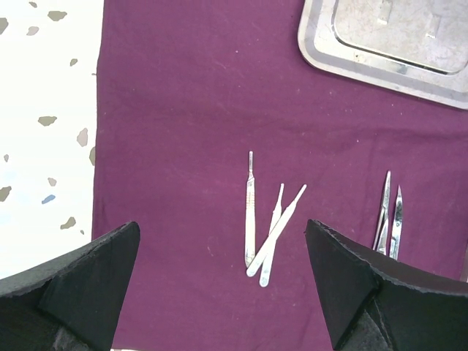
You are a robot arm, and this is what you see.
Q1. How far across, left or right, is the dark maroon cloth wrap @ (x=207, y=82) from the jaws? Use m.
A1. Should be 0.024 metres to the left.

Q2. What is the separation between the fingertips and the narrow silver instrument @ (x=251, y=180)? Use m.
A2. 0.177 metres, roughly.

Q3. Where does the thin silver instrument @ (x=267, y=246) sit, left or right, with respect to the gripper?
A3. I'm going with right.

Q4. What's the remaining forward stroke to the thin silver instrument @ (x=267, y=246)? Use m.
A4. 0.081 metres in the pointing direction.

Q5. If the hand keeps moving straight where it points, how far until the fingertips are level with the dark maroon cloth wrap? Use m.
A5. 0.202 metres from the fingertips.

